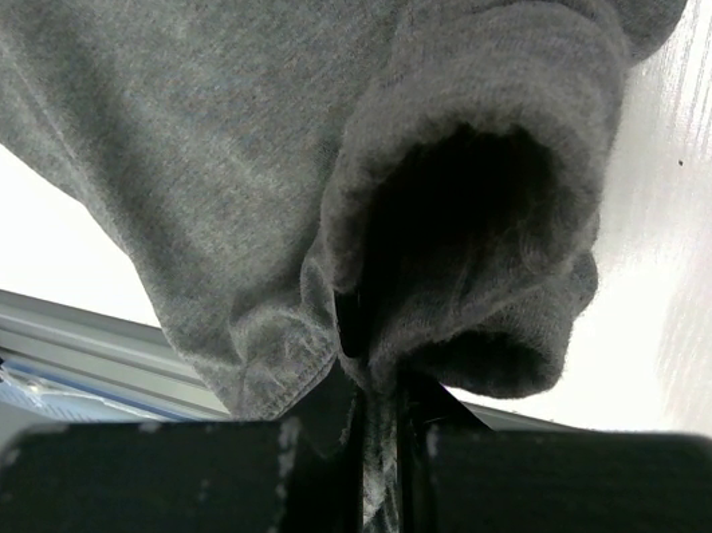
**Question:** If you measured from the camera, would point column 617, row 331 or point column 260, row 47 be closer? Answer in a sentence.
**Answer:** Of point column 617, row 331 and point column 260, row 47, the camera is closer to point column 260, row 47.

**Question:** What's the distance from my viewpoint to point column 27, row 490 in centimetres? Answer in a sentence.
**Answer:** The distance from the camera to point column 27, row 490 is 3.5 cm.

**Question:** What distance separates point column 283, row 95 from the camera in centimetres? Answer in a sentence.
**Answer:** Looking through the camera, point column 283, row 95 is about 16.1 cm away.

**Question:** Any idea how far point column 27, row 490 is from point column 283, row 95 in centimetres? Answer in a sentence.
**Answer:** From point column 27, row 490 to point column 283, row 95 it is 14.3 cm.

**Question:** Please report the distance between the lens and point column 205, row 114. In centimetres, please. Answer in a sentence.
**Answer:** The distance between the lens and point column 205, row 114 is 17.7 cm.

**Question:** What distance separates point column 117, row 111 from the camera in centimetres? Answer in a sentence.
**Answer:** The depth of point column 117, row 111 is 19.3 cm.

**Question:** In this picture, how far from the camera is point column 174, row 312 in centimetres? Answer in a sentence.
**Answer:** The z-distance from the camera to point column 174, row 312 is 22.1 cm.

